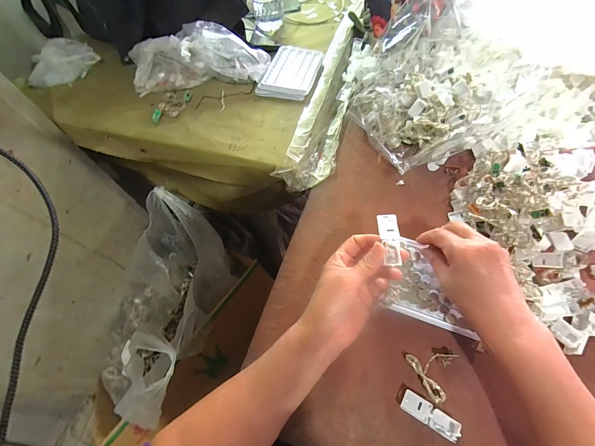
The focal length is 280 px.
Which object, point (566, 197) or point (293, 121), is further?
point (293, 121)

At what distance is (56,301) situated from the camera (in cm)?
58.4

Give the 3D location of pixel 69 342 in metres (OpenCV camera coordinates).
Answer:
(-0.519, 0.273, 0.633)

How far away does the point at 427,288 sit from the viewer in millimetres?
336

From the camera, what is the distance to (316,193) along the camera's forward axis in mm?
440

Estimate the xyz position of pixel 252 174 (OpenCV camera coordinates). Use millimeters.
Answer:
(-72, -78, 452)

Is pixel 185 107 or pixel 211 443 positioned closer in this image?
pixel 211 443

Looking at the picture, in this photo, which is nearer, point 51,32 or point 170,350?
point 170,350

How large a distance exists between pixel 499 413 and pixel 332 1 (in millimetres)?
869

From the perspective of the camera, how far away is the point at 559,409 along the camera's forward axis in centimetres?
22.4

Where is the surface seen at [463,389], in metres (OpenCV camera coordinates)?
(0.177, 0.177, 0.297)

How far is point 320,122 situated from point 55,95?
0.587m

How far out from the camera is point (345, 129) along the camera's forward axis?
0.516m

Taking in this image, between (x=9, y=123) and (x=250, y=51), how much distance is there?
0.439 meters

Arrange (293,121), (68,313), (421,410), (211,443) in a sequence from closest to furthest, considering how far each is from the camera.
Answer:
(211,443) → (421,410) → (293,121) → (68,313)

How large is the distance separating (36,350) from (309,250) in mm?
618

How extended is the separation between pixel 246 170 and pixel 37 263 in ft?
1.475

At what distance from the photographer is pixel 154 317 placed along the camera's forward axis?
0.649 meters

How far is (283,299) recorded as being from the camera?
36.0 centimetres

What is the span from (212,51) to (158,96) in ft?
0.476

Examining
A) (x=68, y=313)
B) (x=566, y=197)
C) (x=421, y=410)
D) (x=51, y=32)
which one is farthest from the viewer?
(x=51, y=32)

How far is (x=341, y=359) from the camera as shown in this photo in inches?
12.49

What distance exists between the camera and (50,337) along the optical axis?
591 mm
